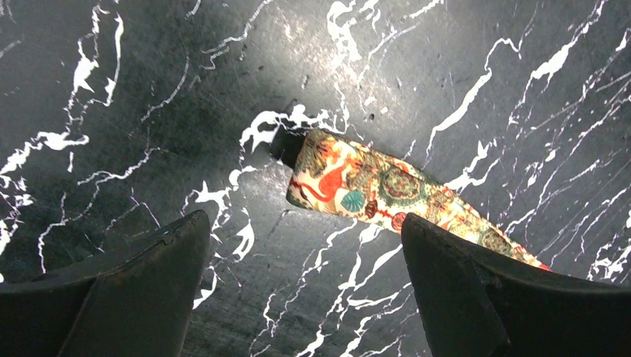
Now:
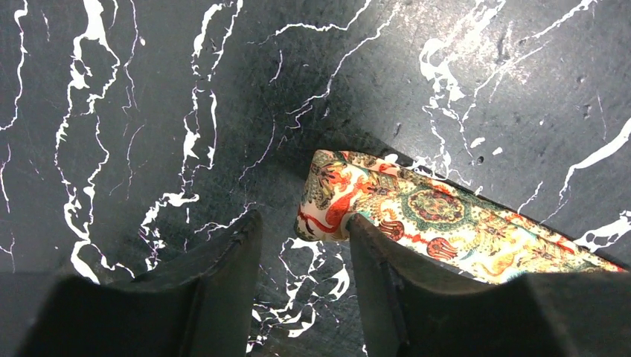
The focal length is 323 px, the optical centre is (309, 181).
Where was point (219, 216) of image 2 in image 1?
[112, 163]
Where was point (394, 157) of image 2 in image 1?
[302, 108]
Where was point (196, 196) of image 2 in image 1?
[85, 138]
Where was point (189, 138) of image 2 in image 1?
[83, 66]
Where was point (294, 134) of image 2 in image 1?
[208, 75]
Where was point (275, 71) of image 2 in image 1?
[193, 5]
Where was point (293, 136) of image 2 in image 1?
[207, 77]
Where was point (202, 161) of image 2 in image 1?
[98, 95]
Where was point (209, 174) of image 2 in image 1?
[105, 112]
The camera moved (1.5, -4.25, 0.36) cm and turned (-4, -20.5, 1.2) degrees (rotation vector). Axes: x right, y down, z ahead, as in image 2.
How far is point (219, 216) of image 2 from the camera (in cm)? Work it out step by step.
In image 1: (112, 163)
Lens distortion: small
Without the rotation = (112, 163) rotated by (4, 20.5, -1.2) degrees = (246, 146)
Disparity in y = 146 - 216 = -70 px
Pixels from centre = 146 - 181 = -35 px
Depth = (focal length * move down - pixels from centre * move ahead) / disparity = (323 * (-4.25) - (-35) * 0.36) / (-70) = (-1372.75 - (-12.6)) / (-70) = -1360.15 / (-70) = 19.4 cm
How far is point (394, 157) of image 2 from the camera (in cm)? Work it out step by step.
In image 1: (302, 108)
Lens distortion: small
Without the rotation = (302, 108) rotated by (4, 20.5, -1.2) degrees = (421, 77)
Disparity in y = 77 - 157 = -80 px
Pixels from centre = 77 - 181 = -104 px
Depth = (focal length * move down - pixels from centre * move ahead) / disparity = (323 * (-4.25) - (-104) * 0.36) / (-80) = (-1372.75 - (-37.44)) / (-80) = -1335.31 / (-80) = 16.7 cm
